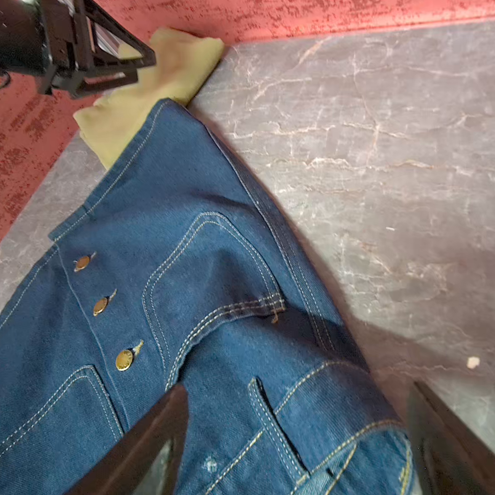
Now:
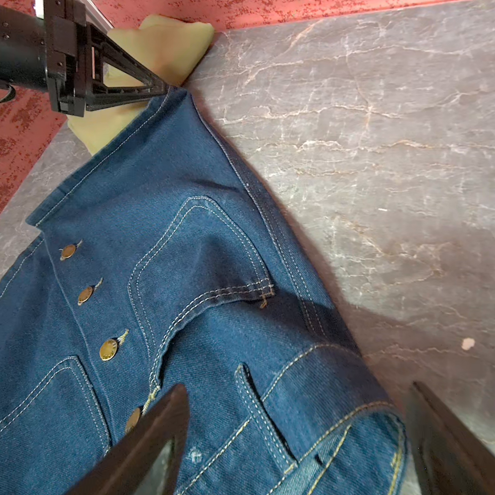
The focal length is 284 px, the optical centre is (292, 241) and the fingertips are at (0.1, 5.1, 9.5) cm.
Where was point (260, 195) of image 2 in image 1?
[271, 212]
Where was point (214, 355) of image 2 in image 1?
[228, 368]
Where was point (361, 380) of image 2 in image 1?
[370, 398]
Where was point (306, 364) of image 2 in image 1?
[318, 381]
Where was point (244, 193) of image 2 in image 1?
[255, 211]
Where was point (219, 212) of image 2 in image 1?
[230, 228]
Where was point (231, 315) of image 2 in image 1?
[245, 330]
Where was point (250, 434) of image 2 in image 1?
[263, 445]
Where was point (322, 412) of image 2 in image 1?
[334, 428]
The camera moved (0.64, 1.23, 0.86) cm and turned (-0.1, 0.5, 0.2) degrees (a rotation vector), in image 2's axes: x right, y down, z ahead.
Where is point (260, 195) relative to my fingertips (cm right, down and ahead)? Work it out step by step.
Match in image 1: (271, 212)
Lens distortion: small, but non-square pixels can throw off triangulation
Estimated depth ≈ 25.6 cm
Right of the camera ≈ -2.9 cm
Down from the camera ≈ -3.8 cm
From the fingertips = (right, down, depth) - fingertips = (-2.9, -3.8, 25.6) - (0.1, 5.1, 9.5) = (-3.0, -8.9, 16.1) cm
Would the fingertips close on that exact spot? no
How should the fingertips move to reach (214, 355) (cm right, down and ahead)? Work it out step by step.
Match in image 1: (228, 368)
Lens distortion: small, but non-square pixels can throw off triangulation
Estimated depth ≈ 20.2 cm
Right of the camera ≈ -5.6 cm
Down from the camera ≈ 7.6 cm
From the fingertips = (right, down, depth) - fingertips = (-5.6, 7.6, 20.2) - (0.1, 5.1, 9.5) = (-5.7, 2.5, 10.7) cm
Would the fingertips close on that exact spot? no
